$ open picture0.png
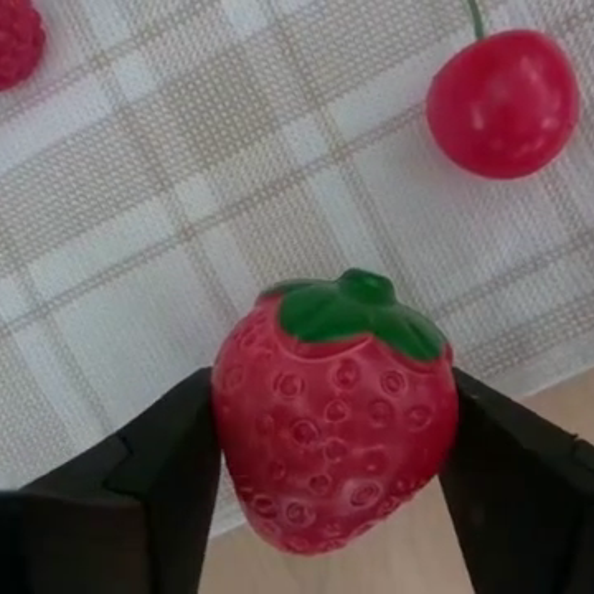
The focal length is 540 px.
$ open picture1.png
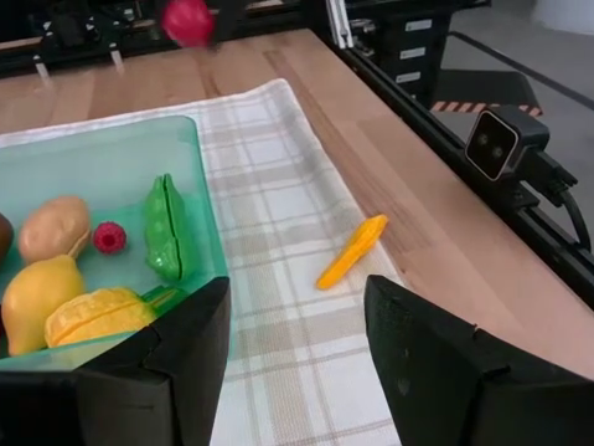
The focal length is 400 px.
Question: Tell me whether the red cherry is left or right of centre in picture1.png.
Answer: Left

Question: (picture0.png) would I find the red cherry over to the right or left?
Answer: Right

